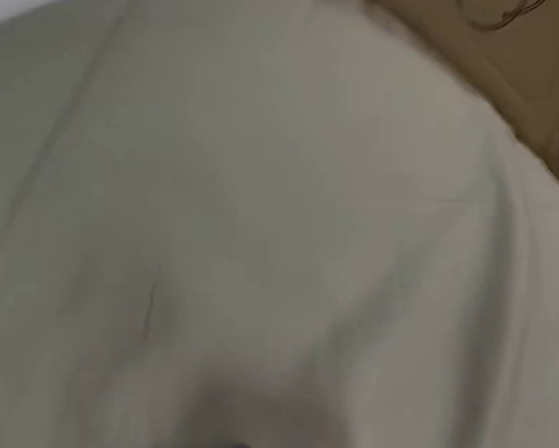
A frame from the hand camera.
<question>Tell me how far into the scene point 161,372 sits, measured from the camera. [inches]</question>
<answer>5.7</answer>
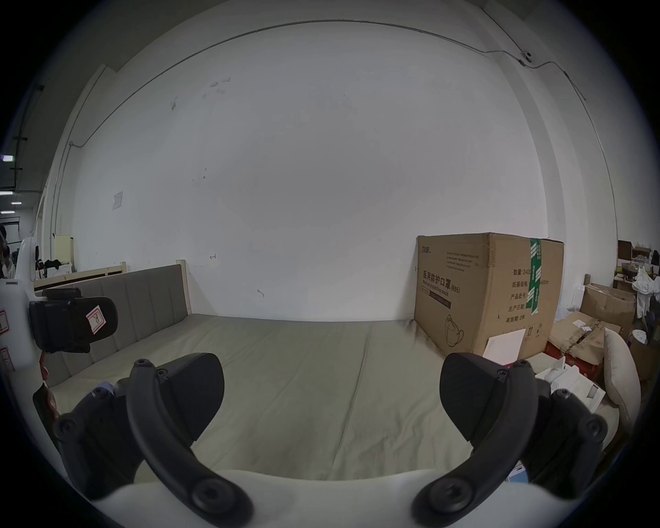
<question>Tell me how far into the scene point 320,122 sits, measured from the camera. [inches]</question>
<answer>39.5</answer>
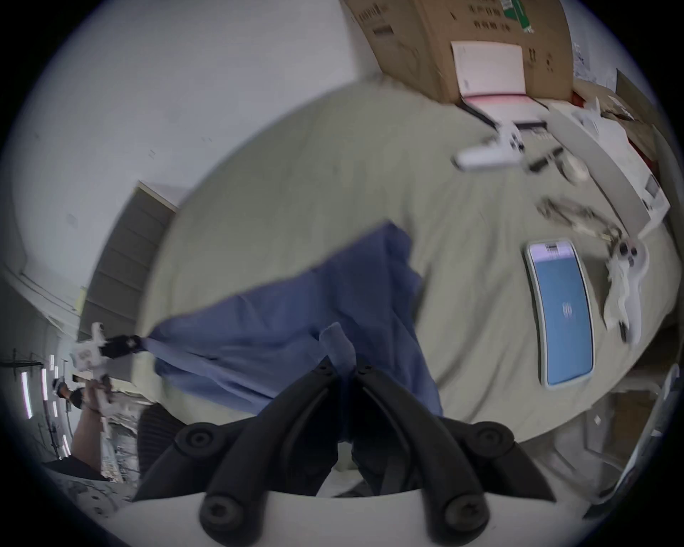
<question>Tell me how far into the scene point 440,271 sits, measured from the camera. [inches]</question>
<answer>8.1</answer>
